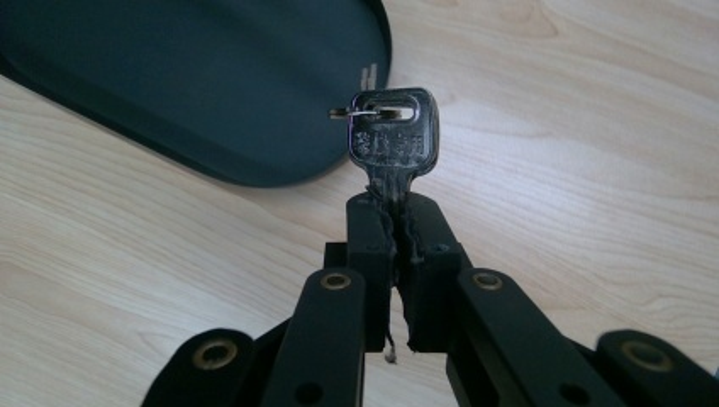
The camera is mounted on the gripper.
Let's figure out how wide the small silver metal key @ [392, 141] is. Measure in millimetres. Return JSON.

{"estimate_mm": 26}

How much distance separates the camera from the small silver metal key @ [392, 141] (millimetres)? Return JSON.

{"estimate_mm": 100}

